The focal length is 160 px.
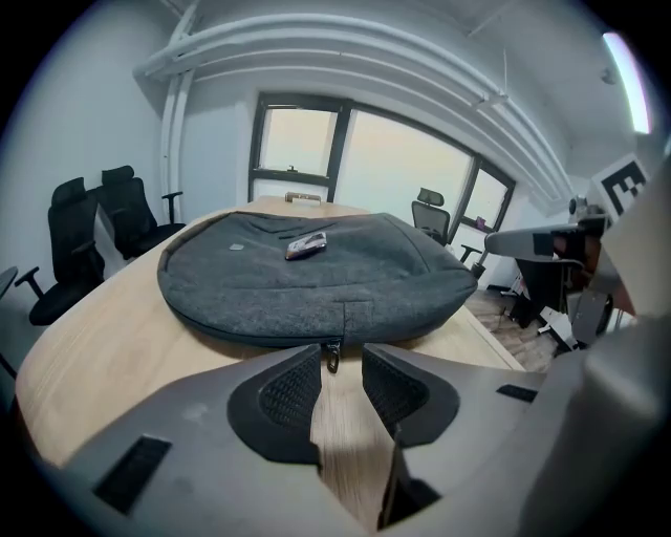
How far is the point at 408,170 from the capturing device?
1.434 meters

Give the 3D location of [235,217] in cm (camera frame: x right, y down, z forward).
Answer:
(-21.7, -10.9, 29.3)

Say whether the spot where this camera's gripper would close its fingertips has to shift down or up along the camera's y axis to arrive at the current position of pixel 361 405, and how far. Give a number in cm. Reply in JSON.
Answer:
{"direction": "down", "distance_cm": 6.3}

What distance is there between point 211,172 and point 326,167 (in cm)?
112.4

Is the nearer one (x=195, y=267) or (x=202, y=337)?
(x=202, y=337)

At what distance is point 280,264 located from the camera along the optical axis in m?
0.212

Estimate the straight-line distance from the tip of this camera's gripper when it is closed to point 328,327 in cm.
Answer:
1.9

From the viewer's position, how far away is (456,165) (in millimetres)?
1364

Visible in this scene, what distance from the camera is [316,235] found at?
250 millimetres

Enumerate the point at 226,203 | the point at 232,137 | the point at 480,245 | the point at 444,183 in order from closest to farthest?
1. the point at 232,137
2. the point at 226,203
3. the point at 444,183
4. the point at 480,245

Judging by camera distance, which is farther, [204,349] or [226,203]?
[226,203]

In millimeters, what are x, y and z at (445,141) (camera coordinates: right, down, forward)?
(1167, -1390, 1236)

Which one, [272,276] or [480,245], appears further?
[480,245]

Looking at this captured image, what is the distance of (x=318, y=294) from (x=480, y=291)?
2861 millimetres

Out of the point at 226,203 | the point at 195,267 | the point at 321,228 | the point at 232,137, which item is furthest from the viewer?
the point at 226,203

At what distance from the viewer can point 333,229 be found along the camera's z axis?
28.8 cm

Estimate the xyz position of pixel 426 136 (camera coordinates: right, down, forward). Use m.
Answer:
(0.929, -1.386, 1.240)

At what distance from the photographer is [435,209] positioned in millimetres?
1483

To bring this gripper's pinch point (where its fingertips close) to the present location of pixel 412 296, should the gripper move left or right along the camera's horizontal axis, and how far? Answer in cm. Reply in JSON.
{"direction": "right", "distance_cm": 6.6}

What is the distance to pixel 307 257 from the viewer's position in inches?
9.18

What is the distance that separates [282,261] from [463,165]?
227.0 centimetres

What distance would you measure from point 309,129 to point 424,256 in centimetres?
175.2

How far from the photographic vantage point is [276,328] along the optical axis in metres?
0.114

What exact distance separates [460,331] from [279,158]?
1.872m

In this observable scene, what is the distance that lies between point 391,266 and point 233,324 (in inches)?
7.34

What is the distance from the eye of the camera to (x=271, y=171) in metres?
1.395

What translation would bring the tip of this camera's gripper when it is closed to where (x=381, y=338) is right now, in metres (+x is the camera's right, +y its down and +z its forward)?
(0.030, 0.007, 0.018)
